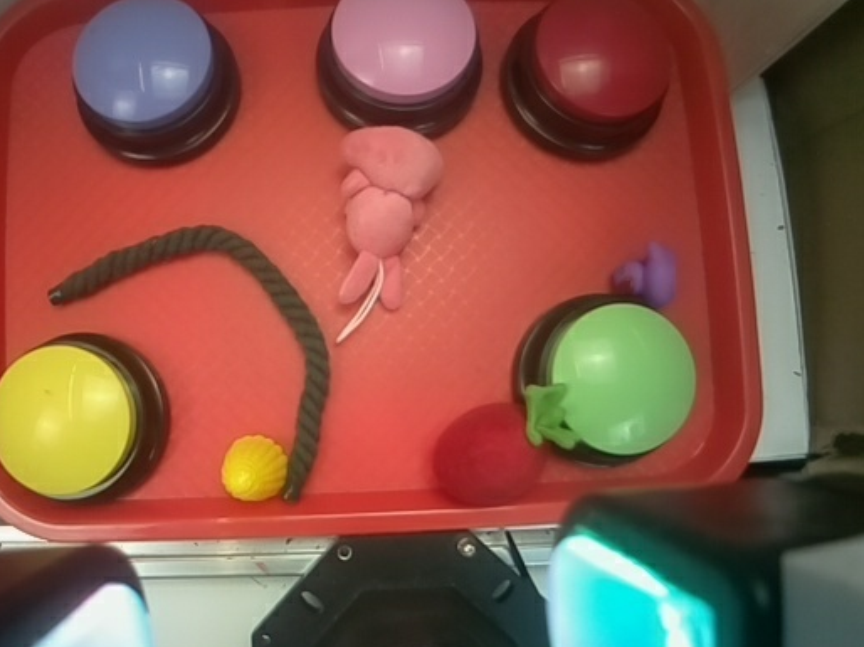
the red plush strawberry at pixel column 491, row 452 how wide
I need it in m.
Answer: 0.050
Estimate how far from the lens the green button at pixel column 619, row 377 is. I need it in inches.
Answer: 9.8
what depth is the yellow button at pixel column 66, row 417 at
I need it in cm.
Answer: 24.4
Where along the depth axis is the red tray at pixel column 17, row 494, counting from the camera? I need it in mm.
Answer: 267
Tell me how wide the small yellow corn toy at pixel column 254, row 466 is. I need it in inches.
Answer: 1.2
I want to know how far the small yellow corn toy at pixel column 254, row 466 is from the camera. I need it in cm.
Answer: 25.5
